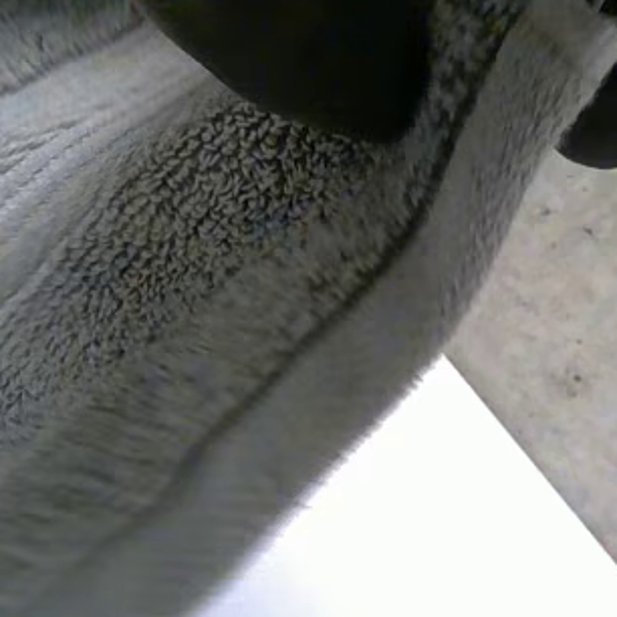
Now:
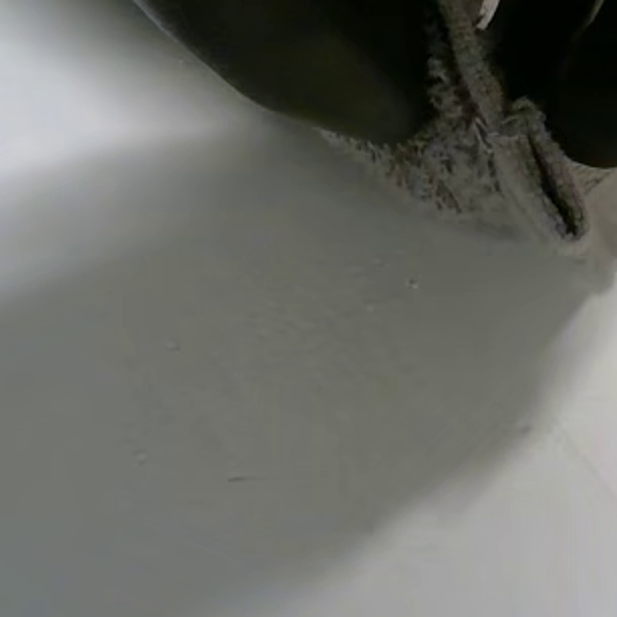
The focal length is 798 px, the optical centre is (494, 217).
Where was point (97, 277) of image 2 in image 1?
out of view
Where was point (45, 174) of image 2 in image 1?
out of view
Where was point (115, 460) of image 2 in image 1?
out of view
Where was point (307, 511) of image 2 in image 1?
out of view
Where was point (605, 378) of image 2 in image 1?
out of view
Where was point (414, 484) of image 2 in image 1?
out of view
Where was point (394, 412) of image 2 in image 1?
out of view
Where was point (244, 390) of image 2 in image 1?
out of view
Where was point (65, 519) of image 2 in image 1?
out of view
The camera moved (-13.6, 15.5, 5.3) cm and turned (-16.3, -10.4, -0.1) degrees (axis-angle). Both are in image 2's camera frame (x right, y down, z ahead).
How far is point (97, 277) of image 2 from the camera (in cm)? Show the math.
Match in image 1: out of view, so can't triangulate
Depth by eye ≈ 13.4 cm
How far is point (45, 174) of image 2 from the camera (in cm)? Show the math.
Match in image 1: out of view, so can't triangulate
Depth by eye ≈ 14.0 cm
